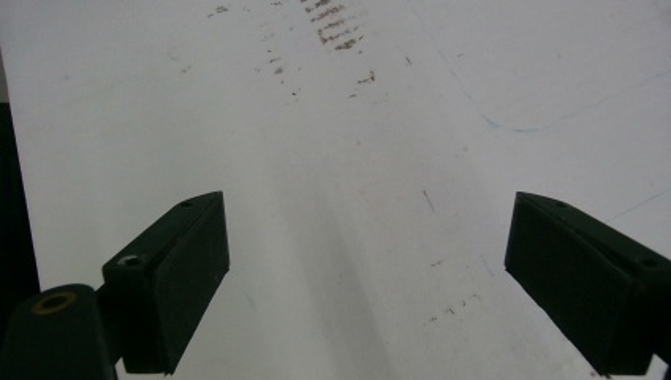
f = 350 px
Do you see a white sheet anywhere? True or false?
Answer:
True
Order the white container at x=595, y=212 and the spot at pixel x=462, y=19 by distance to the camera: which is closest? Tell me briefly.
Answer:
I can't answer that: there isn't a white container in the photo.
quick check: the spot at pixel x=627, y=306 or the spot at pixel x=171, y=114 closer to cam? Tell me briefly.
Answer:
The spot at pixel x=627, y=306 is the nearer one.
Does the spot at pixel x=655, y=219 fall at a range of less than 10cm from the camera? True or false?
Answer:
False
